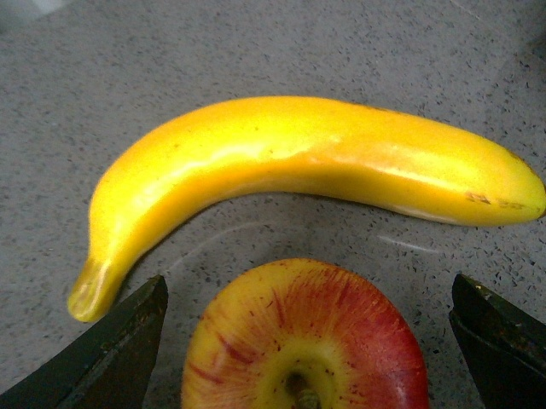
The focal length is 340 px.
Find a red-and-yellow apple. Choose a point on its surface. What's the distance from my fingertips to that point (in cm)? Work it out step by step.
Where the fingertips would meet: pixel (302, 281), depth ≈ 10.2 cm
Red-and-yellow apple: pixel (307, 345), depth ≈ 7.9 cm
Ahead = object depth - fingertip depth = 7.9 - 10.2 = -2.3 cm
Right of the fingertips ≈ -0.1 cm
Down from the fingertips ≈ 1.0 cm
Total distance = √(ahead² + right² + down²) = √((-2.3)² + (-0.1)² + 1.0²) = 2.5 cm
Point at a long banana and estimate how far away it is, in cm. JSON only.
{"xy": [299, 166], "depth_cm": 13.6}
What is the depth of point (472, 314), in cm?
8.6
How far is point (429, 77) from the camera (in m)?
0.189
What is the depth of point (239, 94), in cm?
19.7
